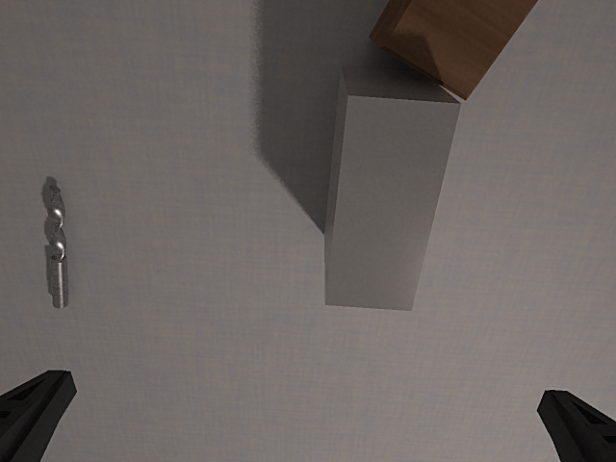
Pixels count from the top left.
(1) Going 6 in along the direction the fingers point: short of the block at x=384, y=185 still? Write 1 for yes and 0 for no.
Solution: 0
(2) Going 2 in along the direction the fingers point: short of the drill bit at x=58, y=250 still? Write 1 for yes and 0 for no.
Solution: 1
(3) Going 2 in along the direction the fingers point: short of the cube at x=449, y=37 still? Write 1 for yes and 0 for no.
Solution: 1
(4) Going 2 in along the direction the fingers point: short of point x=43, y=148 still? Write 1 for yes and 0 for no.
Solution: 1
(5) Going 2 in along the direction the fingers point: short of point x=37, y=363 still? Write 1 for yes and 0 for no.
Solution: 1
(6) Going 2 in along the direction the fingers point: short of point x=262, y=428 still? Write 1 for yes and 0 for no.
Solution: 1
